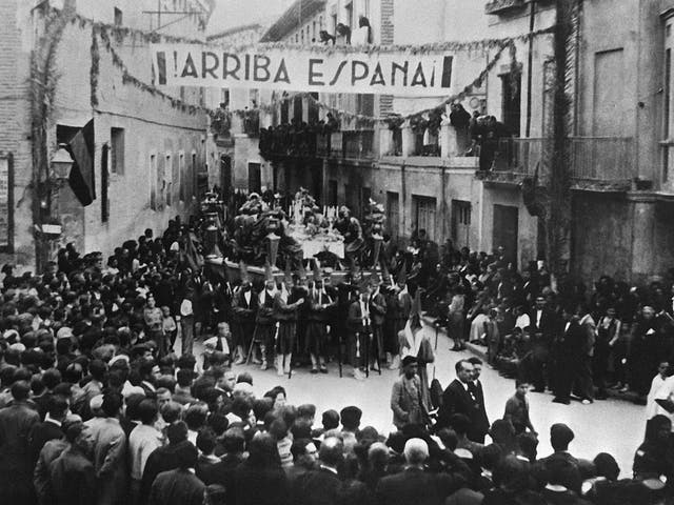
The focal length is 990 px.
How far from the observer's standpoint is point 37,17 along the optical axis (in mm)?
17188

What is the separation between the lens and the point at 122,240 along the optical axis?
22.8 m

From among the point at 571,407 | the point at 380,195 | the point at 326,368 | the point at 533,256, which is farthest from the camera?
the point at 380,195

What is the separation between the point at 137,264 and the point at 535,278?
725cm

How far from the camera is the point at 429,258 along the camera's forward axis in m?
20.1

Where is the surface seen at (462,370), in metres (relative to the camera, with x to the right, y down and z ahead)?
(1.18, 1.11, 9.22)

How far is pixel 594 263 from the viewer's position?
17391 mm

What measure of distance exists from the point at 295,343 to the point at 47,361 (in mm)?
6493

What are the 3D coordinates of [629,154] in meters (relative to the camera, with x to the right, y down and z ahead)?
(4.86, -1.64, 16.39)

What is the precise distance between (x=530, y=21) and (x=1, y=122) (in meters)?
10.0

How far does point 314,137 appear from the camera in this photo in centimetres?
3625

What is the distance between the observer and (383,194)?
2836 centimetres

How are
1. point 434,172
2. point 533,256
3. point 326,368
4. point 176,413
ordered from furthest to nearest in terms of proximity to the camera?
point 434,172 > point 533,256 > point 326,368 > point 176,413

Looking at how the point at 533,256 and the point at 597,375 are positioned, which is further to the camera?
the point at 533,256

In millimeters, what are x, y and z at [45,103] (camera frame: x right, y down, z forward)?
(-5158, -2639, 17469)

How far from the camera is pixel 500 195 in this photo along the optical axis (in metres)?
20.7

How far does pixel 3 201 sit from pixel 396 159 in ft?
40.4

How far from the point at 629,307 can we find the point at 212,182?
122 ft

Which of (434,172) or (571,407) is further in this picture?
(434,172)

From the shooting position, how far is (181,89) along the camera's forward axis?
32688 millimetres

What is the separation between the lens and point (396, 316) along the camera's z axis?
14875 mm

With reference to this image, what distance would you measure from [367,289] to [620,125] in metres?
5.63

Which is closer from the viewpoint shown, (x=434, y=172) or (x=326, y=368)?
(x=326, y=368)
